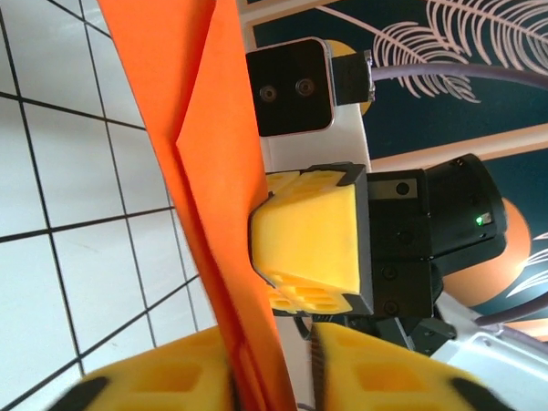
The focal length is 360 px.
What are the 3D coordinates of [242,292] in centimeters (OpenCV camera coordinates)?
(-0.6, 1.8, 7.4)

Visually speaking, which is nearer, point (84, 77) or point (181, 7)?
point (181, 7)

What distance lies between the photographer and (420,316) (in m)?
0.154

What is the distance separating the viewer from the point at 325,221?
0.103 m

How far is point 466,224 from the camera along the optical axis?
0.718ft

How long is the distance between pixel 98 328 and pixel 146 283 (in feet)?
0.280

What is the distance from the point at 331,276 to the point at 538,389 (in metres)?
0.282

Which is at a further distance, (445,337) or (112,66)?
(112,66)

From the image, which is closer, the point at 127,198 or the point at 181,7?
the point at 181,7

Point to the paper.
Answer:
[212, 169]

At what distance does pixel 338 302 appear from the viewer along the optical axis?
117 millimetres

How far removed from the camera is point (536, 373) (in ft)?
0.904

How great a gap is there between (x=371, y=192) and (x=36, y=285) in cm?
23.5

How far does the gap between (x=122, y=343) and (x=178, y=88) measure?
321 millimetres

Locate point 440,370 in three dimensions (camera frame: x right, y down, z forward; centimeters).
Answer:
(3.1, 3.1, 6.6)

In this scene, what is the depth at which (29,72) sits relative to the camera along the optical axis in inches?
10.97

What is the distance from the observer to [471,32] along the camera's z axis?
64.1 centimetres

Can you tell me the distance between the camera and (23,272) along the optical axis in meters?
0.241
